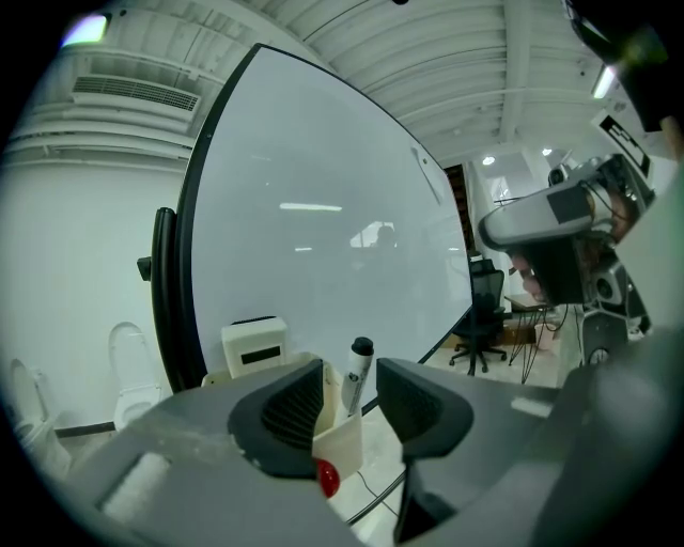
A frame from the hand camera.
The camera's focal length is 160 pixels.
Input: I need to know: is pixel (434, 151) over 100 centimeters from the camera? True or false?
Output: True.
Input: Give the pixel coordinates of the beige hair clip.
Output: Not in view.
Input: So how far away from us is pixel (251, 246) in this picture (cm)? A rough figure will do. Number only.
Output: 16
